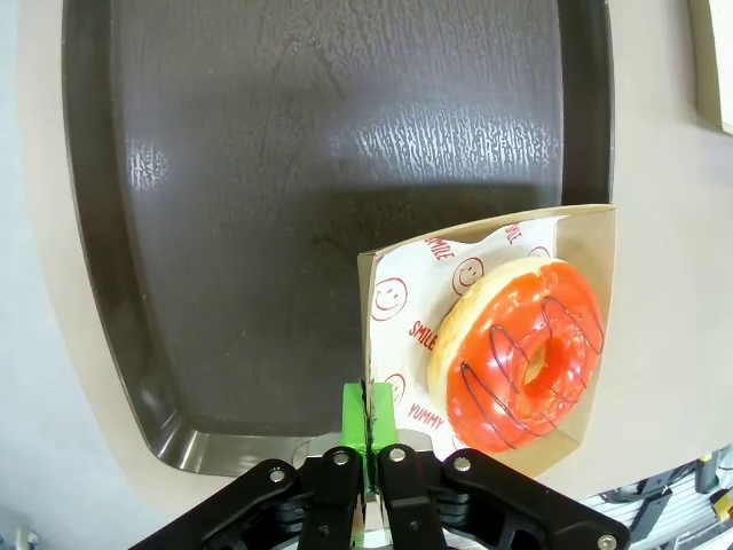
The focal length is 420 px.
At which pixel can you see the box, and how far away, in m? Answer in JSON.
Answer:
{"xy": [596, 245], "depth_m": 0.173}

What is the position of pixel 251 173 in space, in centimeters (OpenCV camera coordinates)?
(-6.0, -5.6, 20.6)

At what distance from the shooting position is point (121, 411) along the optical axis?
268 millimetres

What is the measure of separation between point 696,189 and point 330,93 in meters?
0.247

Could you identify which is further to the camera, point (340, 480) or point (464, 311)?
point (464, 311)

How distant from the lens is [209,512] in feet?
0.255

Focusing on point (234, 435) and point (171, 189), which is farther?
point (234, 435)

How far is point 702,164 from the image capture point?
208 millimetres

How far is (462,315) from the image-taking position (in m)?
0.151

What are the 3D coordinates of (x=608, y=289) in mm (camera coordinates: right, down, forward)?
(117, 4, 176)

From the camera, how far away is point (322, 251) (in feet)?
0.727

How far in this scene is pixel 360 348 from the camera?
243 mm

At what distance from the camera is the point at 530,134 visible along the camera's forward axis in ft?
0.657

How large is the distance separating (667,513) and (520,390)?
79.8 cm

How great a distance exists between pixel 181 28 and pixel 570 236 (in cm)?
22.4

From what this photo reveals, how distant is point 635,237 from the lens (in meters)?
0.226

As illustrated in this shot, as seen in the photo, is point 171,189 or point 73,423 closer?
point 171,189

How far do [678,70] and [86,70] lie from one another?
1.166 feet
